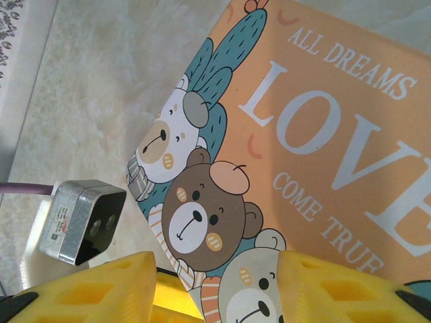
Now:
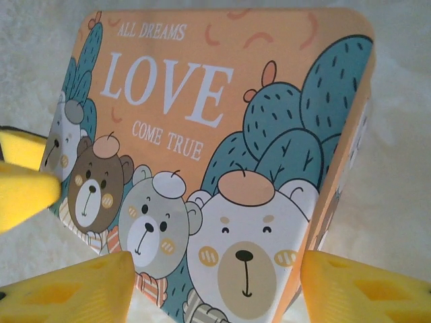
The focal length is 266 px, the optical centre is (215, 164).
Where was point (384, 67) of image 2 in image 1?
out of view
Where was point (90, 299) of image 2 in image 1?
on the gripper
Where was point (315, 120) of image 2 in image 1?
out of view
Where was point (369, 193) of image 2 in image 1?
out of view
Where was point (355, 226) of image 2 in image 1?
out of view
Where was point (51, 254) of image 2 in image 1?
hidden
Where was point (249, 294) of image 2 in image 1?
out of view
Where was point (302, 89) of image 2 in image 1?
out of view
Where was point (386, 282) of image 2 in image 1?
on the gripper
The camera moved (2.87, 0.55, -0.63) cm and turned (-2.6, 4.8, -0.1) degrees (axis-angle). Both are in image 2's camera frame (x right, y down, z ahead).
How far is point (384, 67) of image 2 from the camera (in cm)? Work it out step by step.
Same point in image 1: out of view, so can't triangulate
Depth ≈ 14.0 cm
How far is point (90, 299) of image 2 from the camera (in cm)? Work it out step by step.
Same point in image 1: it moves with the camera, so can't triangulate
Depth ≈ 6.3 cm
